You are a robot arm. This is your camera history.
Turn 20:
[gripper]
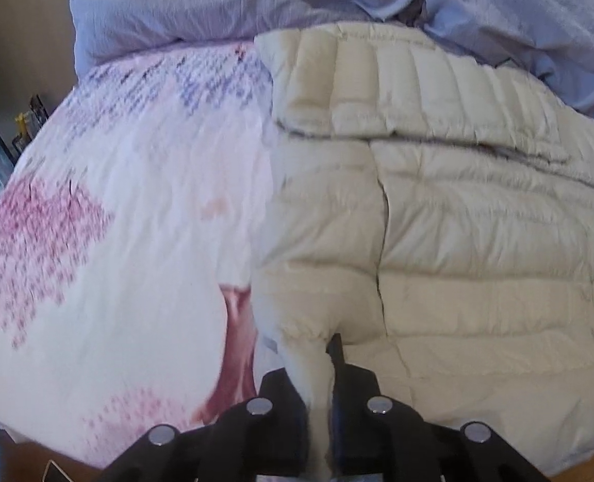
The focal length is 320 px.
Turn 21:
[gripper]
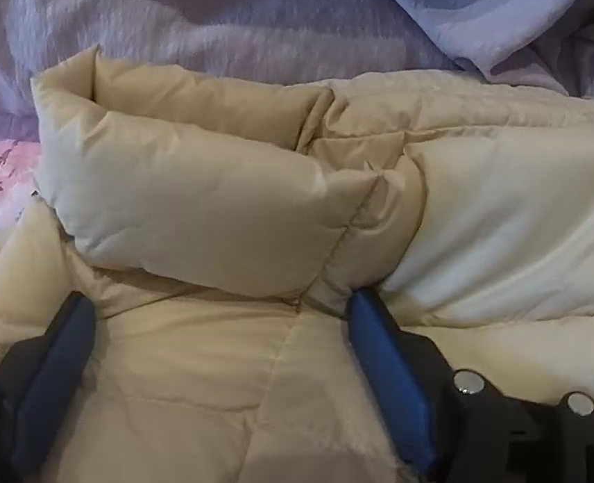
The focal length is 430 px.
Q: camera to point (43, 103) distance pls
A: 8.3 cm
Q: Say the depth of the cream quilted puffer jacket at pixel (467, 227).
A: 10.0 cm
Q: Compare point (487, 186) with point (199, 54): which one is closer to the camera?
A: point (487, 186)
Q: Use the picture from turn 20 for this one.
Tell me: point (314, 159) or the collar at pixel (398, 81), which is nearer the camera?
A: point (314, 159)
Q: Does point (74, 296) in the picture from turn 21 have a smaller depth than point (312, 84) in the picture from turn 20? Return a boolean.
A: true
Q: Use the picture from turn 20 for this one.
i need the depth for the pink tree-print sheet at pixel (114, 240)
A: 22.8 cm
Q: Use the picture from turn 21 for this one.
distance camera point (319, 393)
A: 9.6 cm
